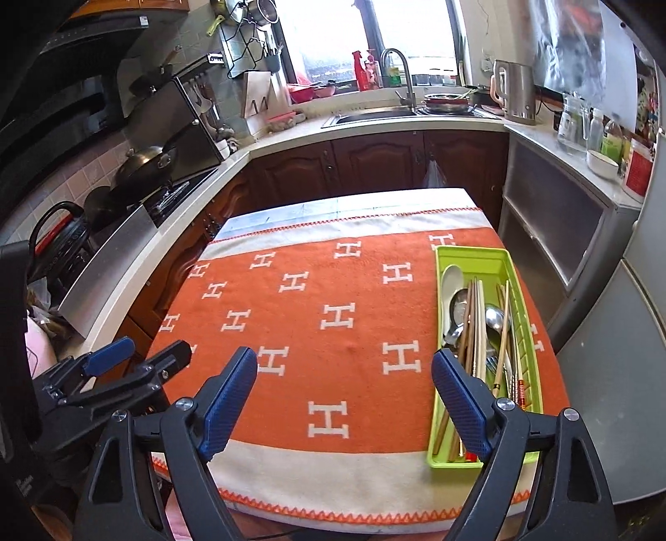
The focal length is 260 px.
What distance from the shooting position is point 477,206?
1039 millimetres

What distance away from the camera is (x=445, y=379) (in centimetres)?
9.8

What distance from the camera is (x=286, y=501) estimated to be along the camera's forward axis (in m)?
0.198

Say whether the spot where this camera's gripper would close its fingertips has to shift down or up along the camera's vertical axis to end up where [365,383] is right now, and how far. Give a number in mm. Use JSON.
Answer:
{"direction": "down", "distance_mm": 80}

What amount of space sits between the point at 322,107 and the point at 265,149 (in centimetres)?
59.1

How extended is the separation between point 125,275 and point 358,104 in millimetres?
1405

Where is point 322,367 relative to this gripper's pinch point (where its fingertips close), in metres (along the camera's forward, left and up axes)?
(0.187, 0.028, -0.068)

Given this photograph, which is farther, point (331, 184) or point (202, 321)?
point (331, 184)

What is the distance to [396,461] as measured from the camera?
0.713 ft

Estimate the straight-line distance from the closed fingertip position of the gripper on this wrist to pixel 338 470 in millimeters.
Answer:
184

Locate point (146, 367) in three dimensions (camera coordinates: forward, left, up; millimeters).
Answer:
(107, 111, -45)

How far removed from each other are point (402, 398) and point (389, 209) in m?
0.414

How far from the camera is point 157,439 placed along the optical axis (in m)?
0.055

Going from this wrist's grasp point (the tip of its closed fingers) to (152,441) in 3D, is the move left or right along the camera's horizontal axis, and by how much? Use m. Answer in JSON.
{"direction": "left", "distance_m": 0.064}

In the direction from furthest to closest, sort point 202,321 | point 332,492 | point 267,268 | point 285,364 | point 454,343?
point 267,268 → point 202,321 → point 285,364 → point 454,343 → point 332,492

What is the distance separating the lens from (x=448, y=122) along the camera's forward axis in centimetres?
78.8

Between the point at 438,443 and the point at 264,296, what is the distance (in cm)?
34.7

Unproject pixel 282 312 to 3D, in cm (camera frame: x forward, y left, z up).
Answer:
(39.5, 9.6, -4.1)

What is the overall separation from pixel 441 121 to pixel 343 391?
0.989 meters

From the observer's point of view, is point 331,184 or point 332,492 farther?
point 331,184

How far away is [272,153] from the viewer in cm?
94.2

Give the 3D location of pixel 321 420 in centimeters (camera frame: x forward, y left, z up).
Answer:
(26.6, 2.6, -15.5)

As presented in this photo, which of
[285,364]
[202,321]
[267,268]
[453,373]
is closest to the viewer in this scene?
[453,373]

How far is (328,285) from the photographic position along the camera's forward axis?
416 mm

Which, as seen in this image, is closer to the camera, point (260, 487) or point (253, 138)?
point (260, 487)

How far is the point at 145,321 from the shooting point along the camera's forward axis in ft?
1.499

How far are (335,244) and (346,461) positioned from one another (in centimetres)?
37.5
